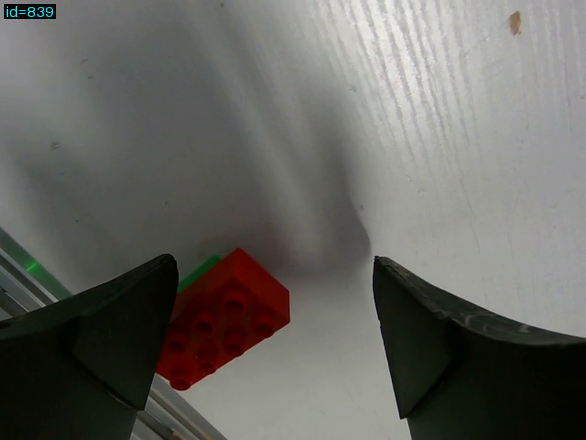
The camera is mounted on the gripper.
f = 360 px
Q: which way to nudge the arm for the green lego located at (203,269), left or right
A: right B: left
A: B
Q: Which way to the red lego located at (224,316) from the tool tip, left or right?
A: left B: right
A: A
